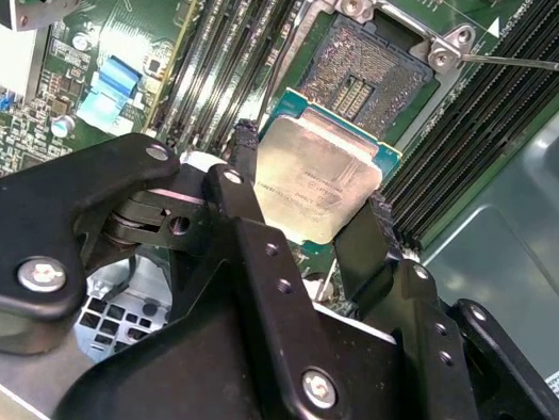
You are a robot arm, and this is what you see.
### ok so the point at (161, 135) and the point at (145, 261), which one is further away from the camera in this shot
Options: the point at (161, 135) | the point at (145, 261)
the point at (145, 261)

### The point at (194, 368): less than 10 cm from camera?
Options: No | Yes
Yes

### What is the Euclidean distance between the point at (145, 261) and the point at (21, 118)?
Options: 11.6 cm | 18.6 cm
11.6 cm

